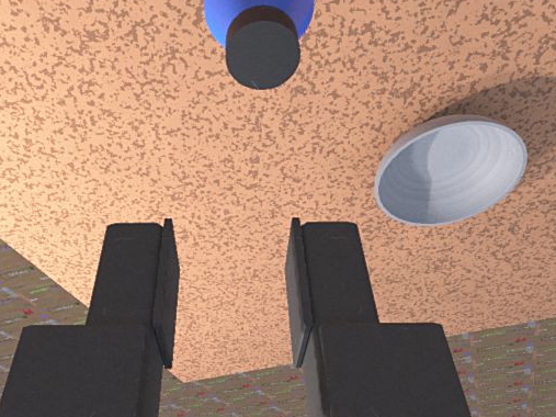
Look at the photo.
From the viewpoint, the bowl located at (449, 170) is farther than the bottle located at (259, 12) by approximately 25cm.
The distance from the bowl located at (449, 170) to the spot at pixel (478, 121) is 9cm.
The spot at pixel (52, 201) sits 43cm from the camera.
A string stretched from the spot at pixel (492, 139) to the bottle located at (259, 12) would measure 28cm.
